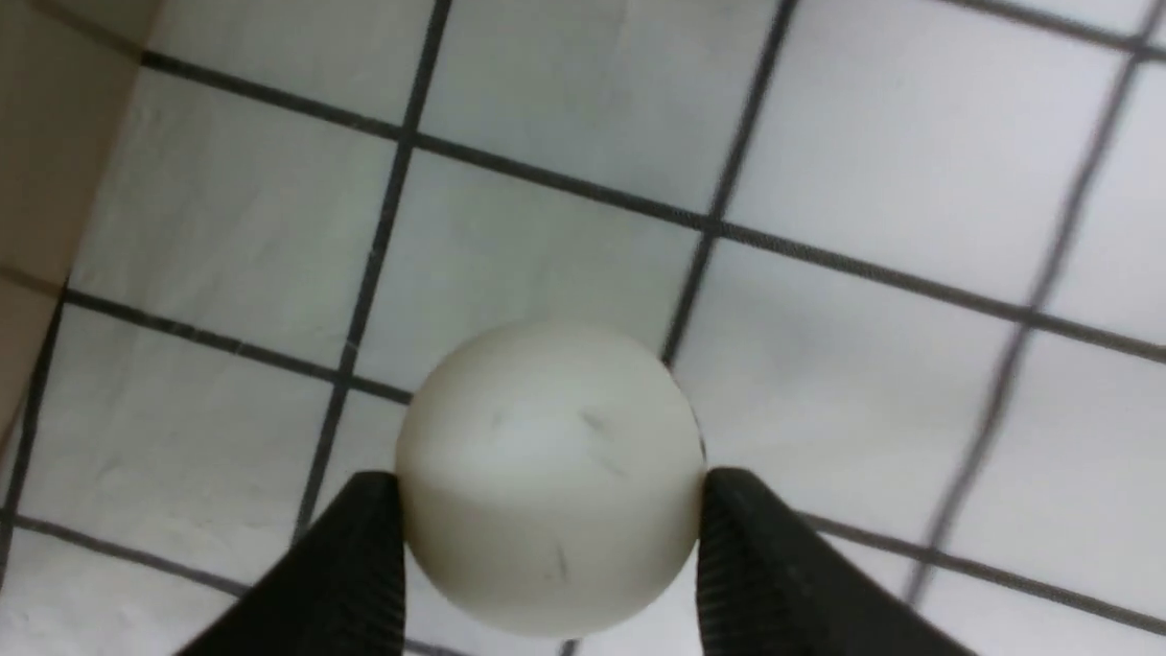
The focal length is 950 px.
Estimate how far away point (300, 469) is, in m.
0.151
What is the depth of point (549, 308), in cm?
14.3
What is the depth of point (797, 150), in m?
0.137
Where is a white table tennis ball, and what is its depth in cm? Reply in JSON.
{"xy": [551, 466], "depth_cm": 10.6}
